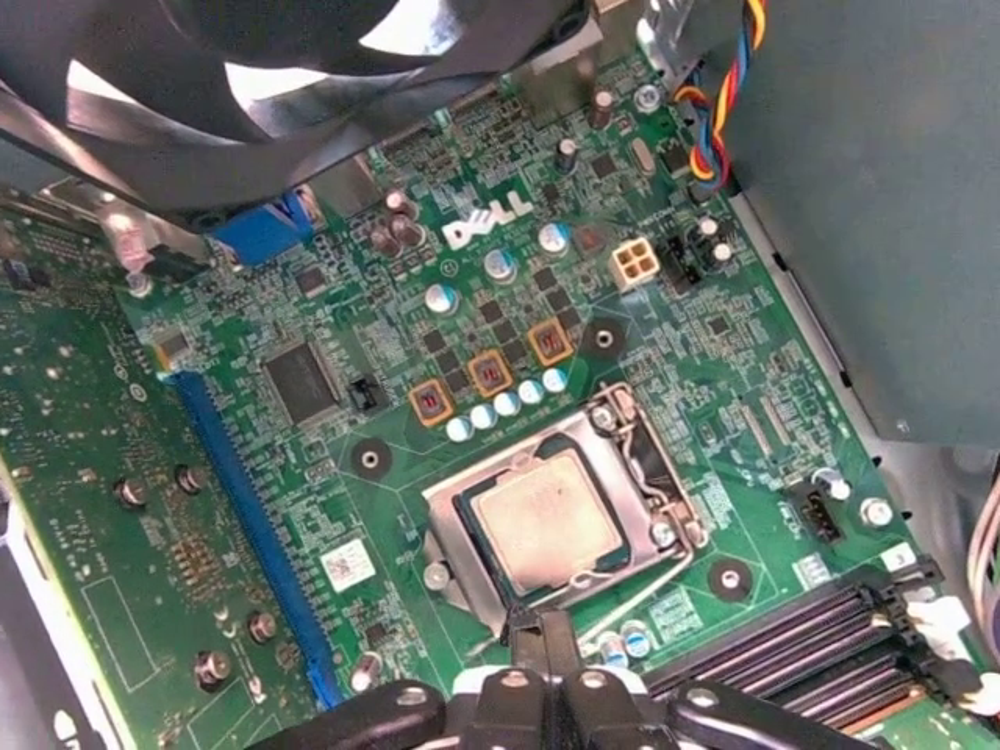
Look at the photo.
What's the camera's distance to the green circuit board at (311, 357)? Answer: 18.0 cm
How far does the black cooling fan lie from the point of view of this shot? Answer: 10.8 cm
